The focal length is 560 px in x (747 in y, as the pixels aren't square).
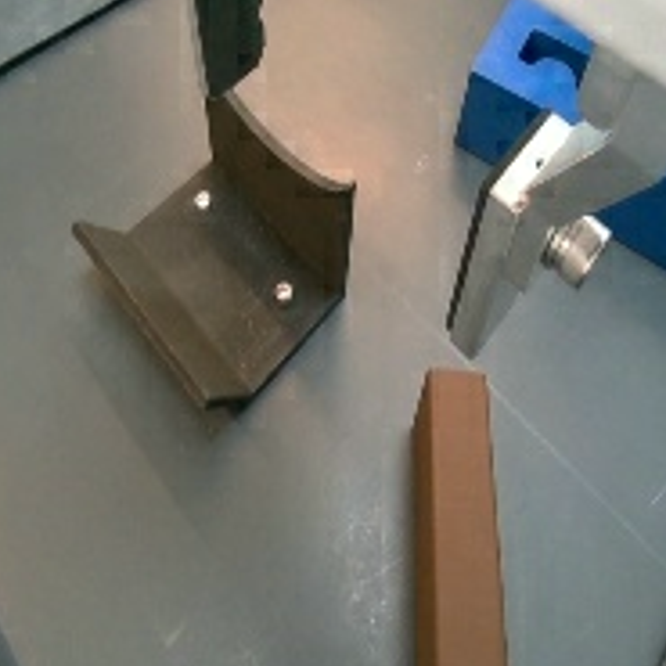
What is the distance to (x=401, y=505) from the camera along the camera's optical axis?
0.295 m

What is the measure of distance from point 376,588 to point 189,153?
0.249 metres

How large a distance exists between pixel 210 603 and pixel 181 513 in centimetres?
3.7

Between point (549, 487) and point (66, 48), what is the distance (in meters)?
0.416

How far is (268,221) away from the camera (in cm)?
35.5

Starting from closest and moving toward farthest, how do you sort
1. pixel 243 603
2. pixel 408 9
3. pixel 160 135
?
pixel 243 603 < pixel 160 135 < pixel 408 9

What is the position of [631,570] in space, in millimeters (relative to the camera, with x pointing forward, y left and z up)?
(287, -148, -88)

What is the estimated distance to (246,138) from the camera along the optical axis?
0.327 m

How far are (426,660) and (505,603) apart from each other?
60 mm

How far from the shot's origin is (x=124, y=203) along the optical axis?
365 millimetres

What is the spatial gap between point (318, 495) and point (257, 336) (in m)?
0.076

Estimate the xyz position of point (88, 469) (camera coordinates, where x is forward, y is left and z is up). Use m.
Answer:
(0.292, 0.128, -0.054)

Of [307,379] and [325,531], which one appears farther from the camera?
[307,379]

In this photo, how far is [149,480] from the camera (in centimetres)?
29.2

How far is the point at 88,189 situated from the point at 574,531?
332 millimetres

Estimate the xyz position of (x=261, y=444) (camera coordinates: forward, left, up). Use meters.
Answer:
(0.303, 0.039, -0.045)

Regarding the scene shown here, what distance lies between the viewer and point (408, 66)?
1.430 feet

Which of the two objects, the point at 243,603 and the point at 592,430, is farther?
the point at 592,430

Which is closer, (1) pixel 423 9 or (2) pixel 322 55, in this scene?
(2) pixel 322 55

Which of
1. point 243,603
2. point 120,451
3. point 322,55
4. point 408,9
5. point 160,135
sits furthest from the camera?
point 408,9

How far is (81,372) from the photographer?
0.314 meters

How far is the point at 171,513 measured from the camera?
0.939ft

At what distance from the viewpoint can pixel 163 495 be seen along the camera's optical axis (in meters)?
0.290
